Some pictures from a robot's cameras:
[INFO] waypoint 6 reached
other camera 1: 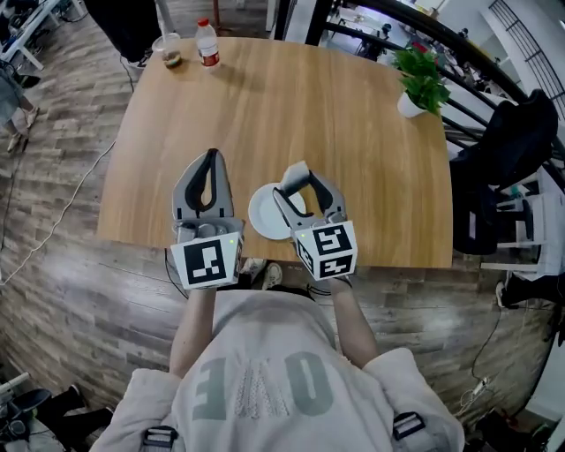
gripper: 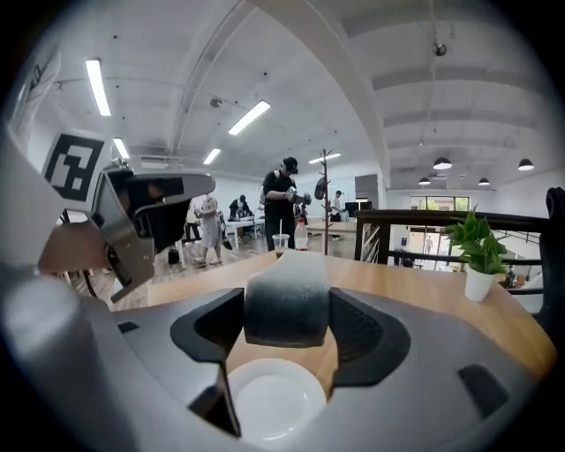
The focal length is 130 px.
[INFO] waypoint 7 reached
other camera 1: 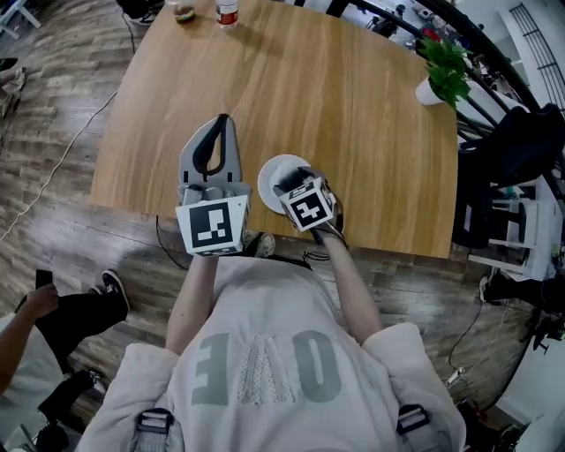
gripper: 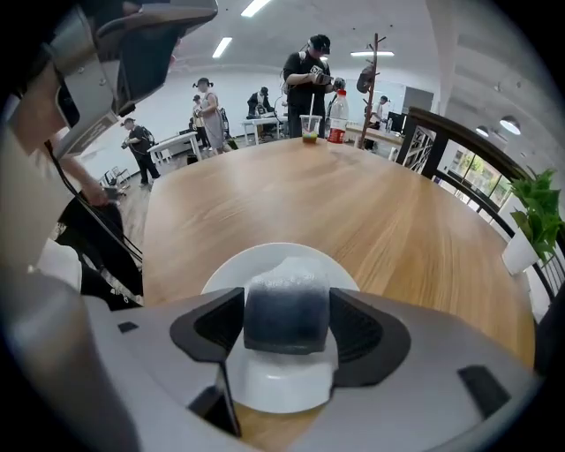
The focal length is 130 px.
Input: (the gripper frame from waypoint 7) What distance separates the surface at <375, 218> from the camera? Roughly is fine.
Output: 0.2 m
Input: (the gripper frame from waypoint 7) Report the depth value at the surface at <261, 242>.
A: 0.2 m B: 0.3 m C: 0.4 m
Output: A: 0.2 m
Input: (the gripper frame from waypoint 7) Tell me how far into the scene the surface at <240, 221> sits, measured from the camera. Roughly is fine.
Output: 0.2 m
